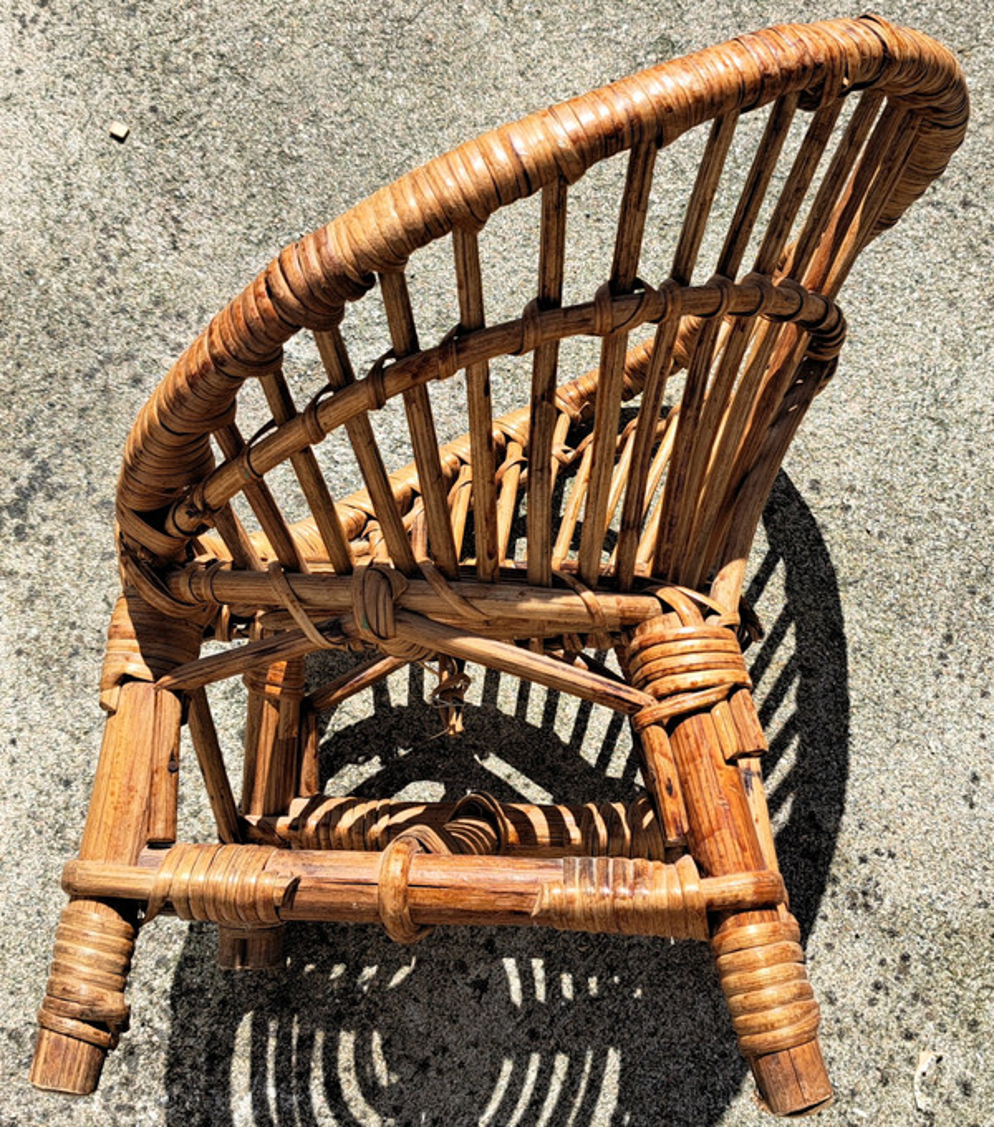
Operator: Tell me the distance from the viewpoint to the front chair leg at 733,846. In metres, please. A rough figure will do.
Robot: 0.38m
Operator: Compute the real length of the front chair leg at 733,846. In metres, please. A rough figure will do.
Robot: 0.13m
